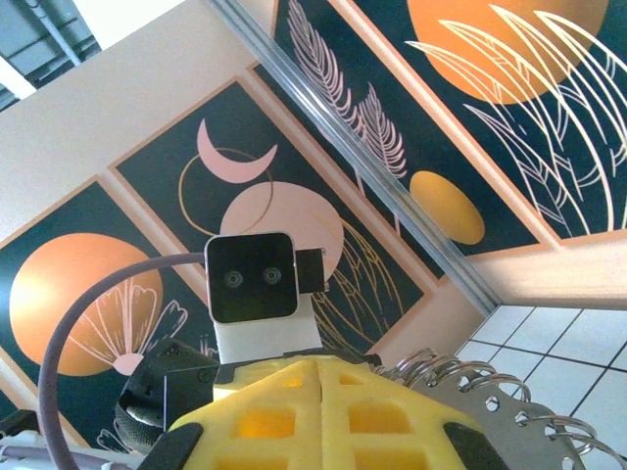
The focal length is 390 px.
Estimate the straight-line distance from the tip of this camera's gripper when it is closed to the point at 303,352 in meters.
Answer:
0.089

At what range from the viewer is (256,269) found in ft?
0.609

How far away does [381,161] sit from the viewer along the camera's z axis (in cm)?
81.4

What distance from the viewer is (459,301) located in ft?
2.738

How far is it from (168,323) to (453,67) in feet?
2.109

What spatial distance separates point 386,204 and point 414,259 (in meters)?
0.135

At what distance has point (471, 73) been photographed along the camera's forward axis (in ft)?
1.602

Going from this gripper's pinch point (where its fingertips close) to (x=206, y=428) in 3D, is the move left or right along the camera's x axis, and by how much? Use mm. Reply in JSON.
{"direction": "left", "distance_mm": 19}

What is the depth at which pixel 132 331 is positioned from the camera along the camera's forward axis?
28.37 inches

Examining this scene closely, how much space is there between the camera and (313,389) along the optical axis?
0.075 metres

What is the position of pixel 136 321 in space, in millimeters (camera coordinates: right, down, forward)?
(-332, 155, 724)

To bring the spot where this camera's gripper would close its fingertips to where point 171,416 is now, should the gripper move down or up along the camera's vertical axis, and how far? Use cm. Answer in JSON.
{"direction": "down", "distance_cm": 3.9}

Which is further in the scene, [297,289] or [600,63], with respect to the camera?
[600,63]

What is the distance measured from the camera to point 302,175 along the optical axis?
2.694 ft

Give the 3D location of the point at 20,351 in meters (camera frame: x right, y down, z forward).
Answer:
(-0.523, 0.200, 0.684)

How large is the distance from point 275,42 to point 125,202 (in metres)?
0.451

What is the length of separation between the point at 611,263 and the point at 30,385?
94.8cm

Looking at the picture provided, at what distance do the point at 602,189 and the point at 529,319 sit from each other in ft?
0.963

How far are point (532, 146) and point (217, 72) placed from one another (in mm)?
631

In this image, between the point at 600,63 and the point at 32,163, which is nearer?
the point at 600,63

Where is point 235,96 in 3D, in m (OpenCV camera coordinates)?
(-0.165, -0.303, 0.820)

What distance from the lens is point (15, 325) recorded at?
688 mm

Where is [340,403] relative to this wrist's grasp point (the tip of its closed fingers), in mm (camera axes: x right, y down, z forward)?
(3, -5, -24)

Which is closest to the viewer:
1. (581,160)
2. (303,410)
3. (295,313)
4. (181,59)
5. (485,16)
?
(303,410)

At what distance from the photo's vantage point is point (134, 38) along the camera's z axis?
79.7 cm

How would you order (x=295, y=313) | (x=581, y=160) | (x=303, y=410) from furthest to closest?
(x=581, y=160) > (x=295, y=313) > (x=303, y=410)

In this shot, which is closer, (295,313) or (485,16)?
(295,313)
